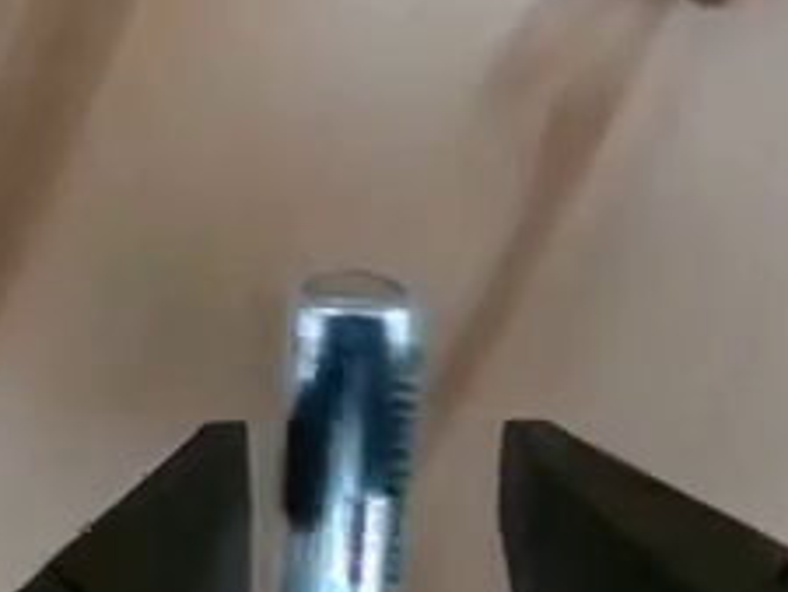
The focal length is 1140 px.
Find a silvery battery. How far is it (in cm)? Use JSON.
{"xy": [337, 516], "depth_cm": 10.6}
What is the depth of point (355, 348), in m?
0.104
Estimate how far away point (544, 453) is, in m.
0.098
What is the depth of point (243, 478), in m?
0.094
